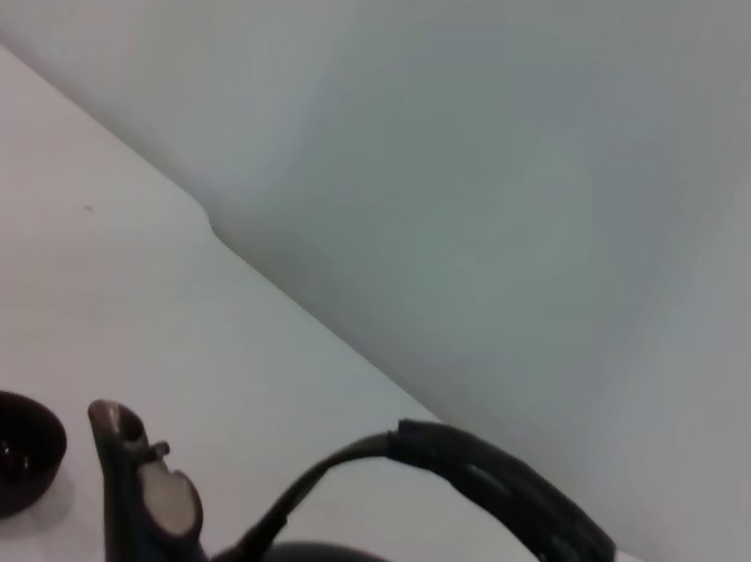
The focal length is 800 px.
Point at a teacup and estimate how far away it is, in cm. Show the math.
Pixel: (27, 450)
Endpoints: (33, 400), (33, 503)
Size in the image = 503 - 400 = 103 px
Real size: about 4.2 cm
Depth = focal length * real size / size in the image = 800 * 4.2 / 103 = 32.6 cm
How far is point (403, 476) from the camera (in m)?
0.428
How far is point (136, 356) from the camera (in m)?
0.419
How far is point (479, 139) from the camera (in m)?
0.507
